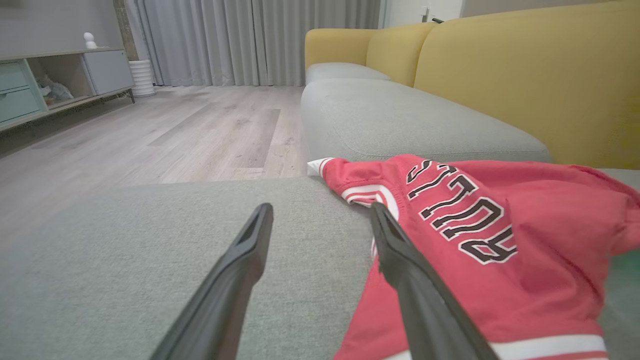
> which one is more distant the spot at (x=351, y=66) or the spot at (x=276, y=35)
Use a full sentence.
Of the spot at (x=351, y=66) and the spot at (x=276, y=35), the more remote from the camera is the spot at (x=276, y=35).
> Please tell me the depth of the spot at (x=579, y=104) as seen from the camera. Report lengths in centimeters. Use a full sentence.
In camera coordinates, the spot at (x=579, y=104) has a depth of 56 cm.
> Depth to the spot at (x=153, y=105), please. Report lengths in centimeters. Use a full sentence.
The spot at (x=153, y=105) lies at roughly 223 cm from the camera.
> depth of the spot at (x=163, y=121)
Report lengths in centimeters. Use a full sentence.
The distance between the lens and the spot at (x=163, y=121) is 181 cm.
